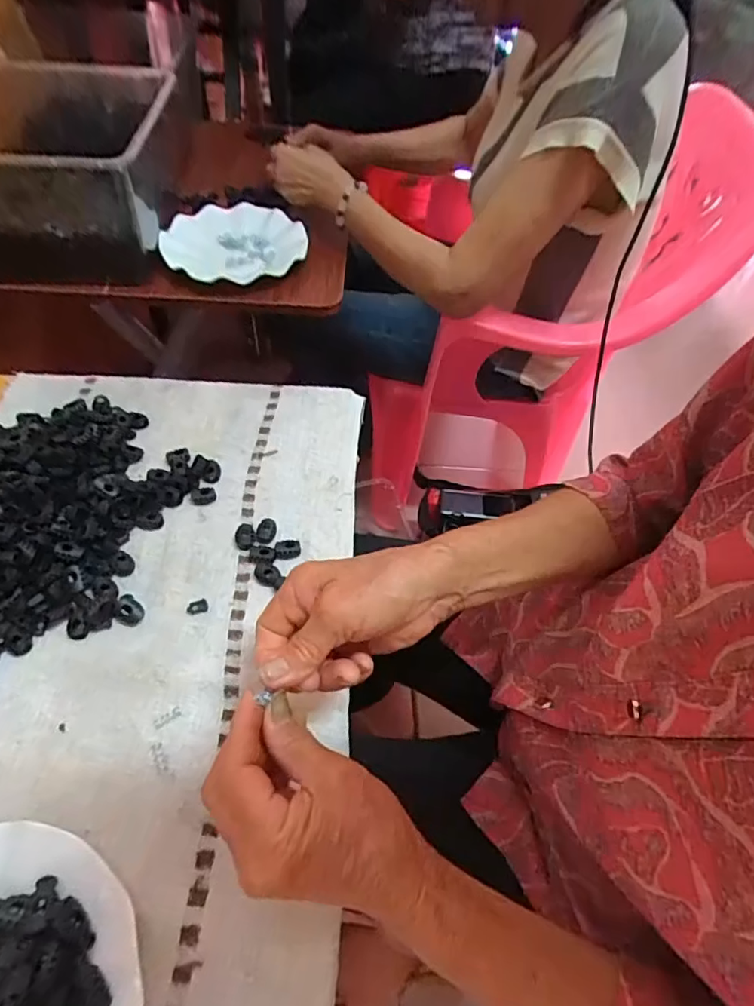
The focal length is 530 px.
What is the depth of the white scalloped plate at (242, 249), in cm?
68.9
